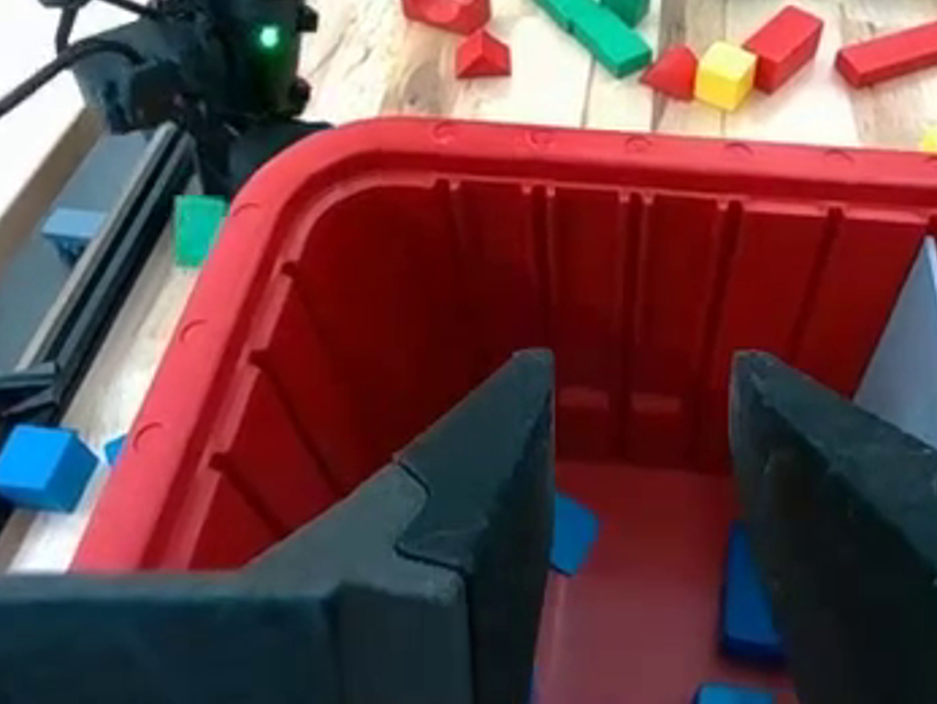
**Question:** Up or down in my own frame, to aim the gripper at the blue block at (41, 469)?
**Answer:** down

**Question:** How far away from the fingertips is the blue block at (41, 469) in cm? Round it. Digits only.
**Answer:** 39

